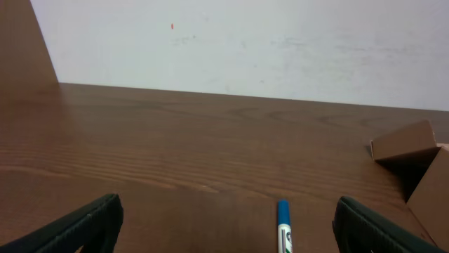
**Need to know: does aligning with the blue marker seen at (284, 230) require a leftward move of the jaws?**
Nope

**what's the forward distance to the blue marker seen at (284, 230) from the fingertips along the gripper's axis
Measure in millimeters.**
About 110 millimeters, forward only.

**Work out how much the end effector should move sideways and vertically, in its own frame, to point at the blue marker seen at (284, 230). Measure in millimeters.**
It's 67 millimeters right and 148 millimeters down.

